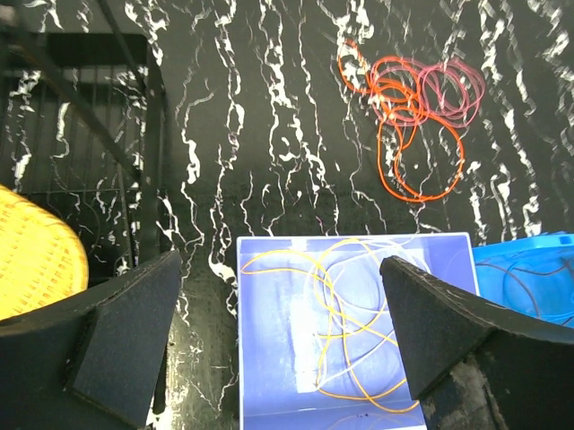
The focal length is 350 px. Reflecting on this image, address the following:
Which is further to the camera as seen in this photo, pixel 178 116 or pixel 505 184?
pixel 505 184

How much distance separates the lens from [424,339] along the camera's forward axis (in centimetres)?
10.7

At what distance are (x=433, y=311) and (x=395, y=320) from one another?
35 millimetres

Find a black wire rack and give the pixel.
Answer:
(81, 107)

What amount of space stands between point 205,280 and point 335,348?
15.0 cm

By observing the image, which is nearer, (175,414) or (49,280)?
(49,280)

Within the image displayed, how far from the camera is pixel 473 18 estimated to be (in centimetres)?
52.4

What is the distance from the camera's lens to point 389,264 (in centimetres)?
14.3

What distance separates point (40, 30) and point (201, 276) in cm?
35.2

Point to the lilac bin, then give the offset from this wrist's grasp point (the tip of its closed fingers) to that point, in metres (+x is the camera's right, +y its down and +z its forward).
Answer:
(273,323), offset (-0.013, 0.088, 0.207)

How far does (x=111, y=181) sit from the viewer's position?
37.4cm

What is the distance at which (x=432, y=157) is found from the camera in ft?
1.459

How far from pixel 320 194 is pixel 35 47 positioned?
29.4cm

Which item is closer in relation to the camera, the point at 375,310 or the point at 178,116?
the point at 375,310

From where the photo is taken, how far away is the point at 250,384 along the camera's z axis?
0.337 metres

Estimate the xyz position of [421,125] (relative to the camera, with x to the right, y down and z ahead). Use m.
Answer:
(0.174, -0.121, 0.455)

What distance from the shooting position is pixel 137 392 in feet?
0.339

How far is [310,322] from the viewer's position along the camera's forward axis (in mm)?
361

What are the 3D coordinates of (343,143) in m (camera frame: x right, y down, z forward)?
(0.067, -0.092, 0.430)
